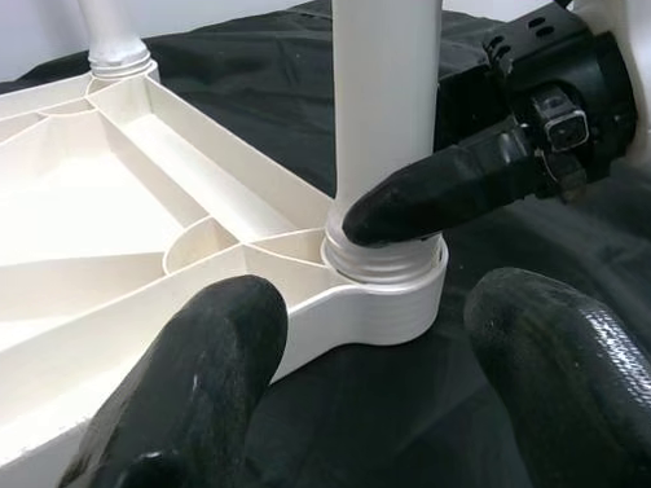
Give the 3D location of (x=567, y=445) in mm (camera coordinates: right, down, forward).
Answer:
(29, 24, 61)

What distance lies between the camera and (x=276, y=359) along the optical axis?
92mm

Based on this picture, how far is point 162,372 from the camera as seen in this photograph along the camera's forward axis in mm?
62

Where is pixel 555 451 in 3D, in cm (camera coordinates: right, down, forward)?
(2.8, 2.5, 6.3)

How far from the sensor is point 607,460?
0.178 feet

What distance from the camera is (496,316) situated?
0.269ft

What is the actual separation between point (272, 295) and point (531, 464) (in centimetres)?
4.9

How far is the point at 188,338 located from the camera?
2.65 inches

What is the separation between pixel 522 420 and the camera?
0.071 metres

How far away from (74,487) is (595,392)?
0.056 meters

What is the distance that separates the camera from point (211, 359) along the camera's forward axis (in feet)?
0.211

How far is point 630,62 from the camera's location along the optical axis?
129mm

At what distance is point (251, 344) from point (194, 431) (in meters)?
0.021

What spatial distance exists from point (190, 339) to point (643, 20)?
0.417ft

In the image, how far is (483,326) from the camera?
0.086 metres

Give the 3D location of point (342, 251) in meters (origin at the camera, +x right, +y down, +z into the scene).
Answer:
(0.005, 0.002, 0.153)

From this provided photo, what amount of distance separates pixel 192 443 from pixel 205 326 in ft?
0.061
